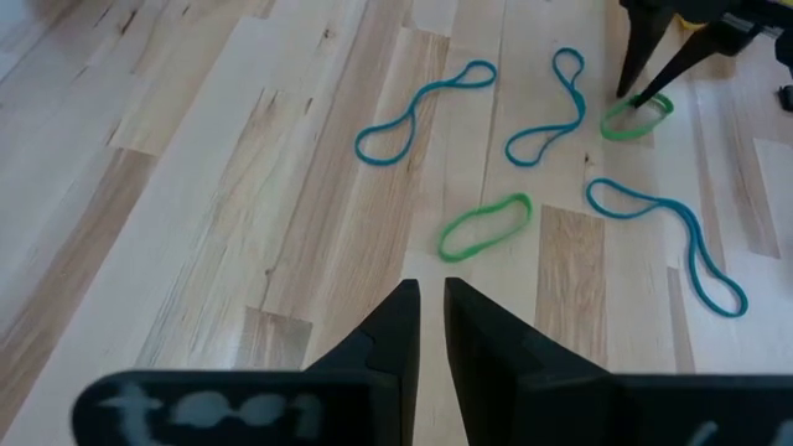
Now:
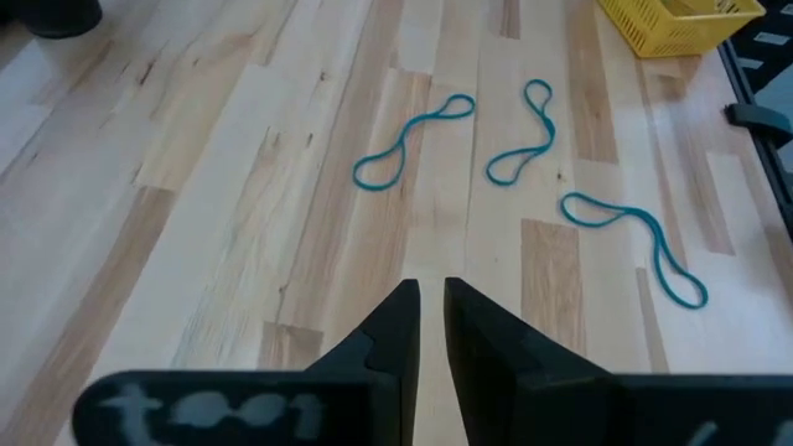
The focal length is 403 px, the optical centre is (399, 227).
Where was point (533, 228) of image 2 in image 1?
[554, 217]
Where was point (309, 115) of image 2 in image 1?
[309, 77]
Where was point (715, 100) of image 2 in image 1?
[768, 81]
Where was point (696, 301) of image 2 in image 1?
[734, 309]
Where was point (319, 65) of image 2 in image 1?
[323, 20]
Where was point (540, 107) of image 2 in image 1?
[570, 79]
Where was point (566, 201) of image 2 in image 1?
[593, 188]
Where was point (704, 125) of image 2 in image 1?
[753, 108]
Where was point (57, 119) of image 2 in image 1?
[25, 67]
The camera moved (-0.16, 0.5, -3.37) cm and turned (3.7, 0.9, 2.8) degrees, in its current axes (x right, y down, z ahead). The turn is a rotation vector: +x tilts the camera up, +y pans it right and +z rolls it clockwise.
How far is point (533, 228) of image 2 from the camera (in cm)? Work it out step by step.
In image 1: (554, 217)
Lens distortion: small
With the camera's turn undone = (554, 217) rotated by (-3.7, -0.9, -2.8) degrees = (547, 236)
Parallax in x = 547 - 533 = 14 px
Pixels from centre = 547 - 399 = 148 px
Depth = (focal length · move right - pixels from centre · move ahead) / parallax = (403 · (-0.16) - 148 · (-3.37)) / 14 = (-64.48 - (-498.76)) / 14 = 434.28 / 14 = 31.0 cm
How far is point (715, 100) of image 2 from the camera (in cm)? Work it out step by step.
In image 1: (768, 81)
Lens distortion: small
With the camera's turn undone = (768, 81) rotated by (-3.7, -0.9, -2.8) degrees = (742, 95)
Parallax in x = 742 - 715 = 27 px
Pixels from centre = 742 - 399 = 343 px
Depth = (focal length · move right - pixels from centre · move ahead) / parallax = (403 · (-0.16) - 343 · (-3.37)) / 27 = (-64.48 - (-1155.91)) / 27 = 1091.43 / 27 = 40.4 cm
